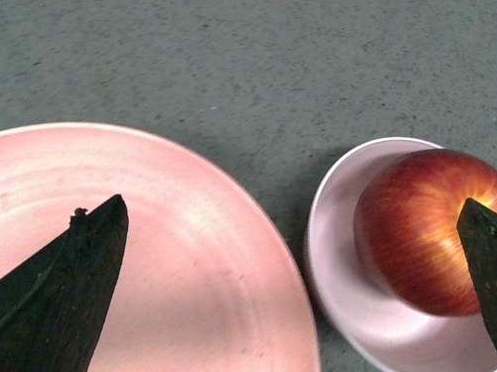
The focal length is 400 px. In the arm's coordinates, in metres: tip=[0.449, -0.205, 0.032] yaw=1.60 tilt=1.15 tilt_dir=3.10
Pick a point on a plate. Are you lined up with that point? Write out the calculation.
Plate: at (210, 298)
Spot straight below the gripper: (228, 311)
Offset right in the picture ≈ -0.010 m
Offset up in the picture ≈ 0.006 m
Picture right, in the arm's axes = (cos(yaw), sin(yaw)) = (cos(1.60), sin(1.60)) = (-0.029, 1.000)
Picture up, in the arm's axes = (-sin(yaw), cos(yaw)) = (-1.000, -0.029)
Move = offset right × picture right + offset up × picture up = -0.010 × (-0.029, 1.000) + 0.006 × (-1.000, -0.029) = (-0.006, -0.010) m
Goal = tip + move = (0.449, -0.205) + (-0.006, -0.010) = (0.443, -0.215) m
Distance to move = √((-0.006)² + (-0.010)²) = 0.012 m
Lined up (within 0.02 m)? 0.012 < 0.02, so yes
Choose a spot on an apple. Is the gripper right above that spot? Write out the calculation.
Apple: at (409, 207)
Spot straight below the gripper: (228, 311)
Offset right in the picture ≈ 0.069 m
Offset up in the picture ≈ 0.033 m
Picture right, in the arm's axes = (cos(yaw), sin(yaw)) = (cos(1.60), sin(1.60)) = (-0.029, 1.000)
Picture up, in the arm's axes = (-sin(yaw), cos(yaw)) = (-1.000, -0.029)
Move = offset right × picture right + offset up × picture up = 0.069 × (-0.029, 1.000) + 0.033 × (-1.000, -0.029) = (-0.035, 0.068) m
Goal = tip + move = (0.449, -0.205) + (-0.035, 0.068) = (0.414, -0.137) m
Distance to move = √((-0.035)² + 0.068²) = 0.076 m
Lined up (within 0.02 m)? 0.076 ≥ 0.02, so no
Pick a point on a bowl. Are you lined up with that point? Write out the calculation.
Bowl: at (398, 337)
Spot straight below the gripper: (228, 311)
Offset right in the picture ≈ 0.093 m
Offset up in the picture ≈ -0.008 m
Picture right, in the arm's axes = (cos(yaw), sin(yaw)) = (cos(1.60), sin(1.60)) = (-0.029, 1.000)
Picture up, in the arm's axes = (-sin(yaw), cos(yaw)) = (-1.000, -0.029)
Move = offset right × picture right + offset up × picture up = 0.093 × (-0.029, 1.000) + (-0.008) × (-1.000, -0.029) = (0.005, 0.093) m
Goal = tip + move = (0.449, -0.205) + (0.005, 0.093) = (0.454, -0.112) m
Distance to move = √(0.005² + 0.093²) = 0.093 m
Lined up (within 0.02 m)? 0.093 ≥ 0.02, so no
